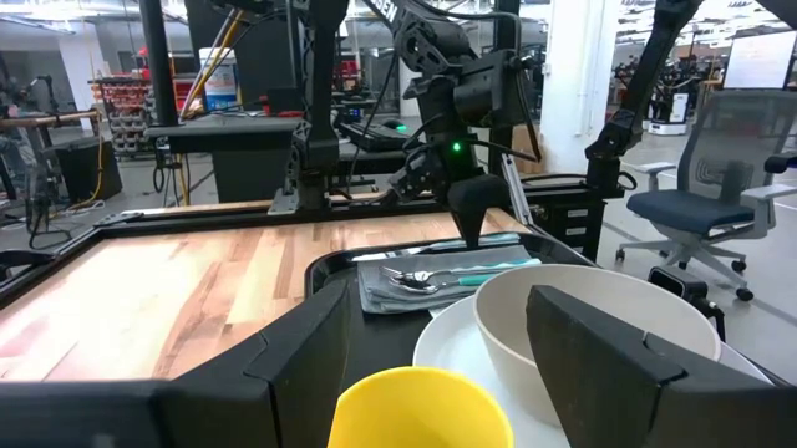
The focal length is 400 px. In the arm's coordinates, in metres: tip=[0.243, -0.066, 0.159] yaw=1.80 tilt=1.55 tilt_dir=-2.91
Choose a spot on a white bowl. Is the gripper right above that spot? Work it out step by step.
White bowl: at (504, 327)
Going straight down, the gripper lands: below the picture
Error right in the picture ≈ 0.080 m
Error up in the picture ≈ 0.222 m
Picture right, in the arm's axes = (cos(yaw), sin(yaw)) = (cos(1.80), sin(1.80)) = (-0.227, 0.974)
Picture up, in the arm's axes = (-sin(yaw), cos(yaw)) = (-0.974, -0.227)
Move = error right * picture right + error up * picture up = 0.080 * (-0.227, 0.974) + 0.222 * (-0.974, -0.227) = (-0.234, 0.028) m
Target = tip + move = (0.243, -0.066) + (-0.234, 0.028) = (0.009, -0.038) m
Distance to move = sqrt((-0.234)^2 + 0.028^2) = 0.236 m
Lined up (within 0.02 m)? 0.236 >= 0.02, so no
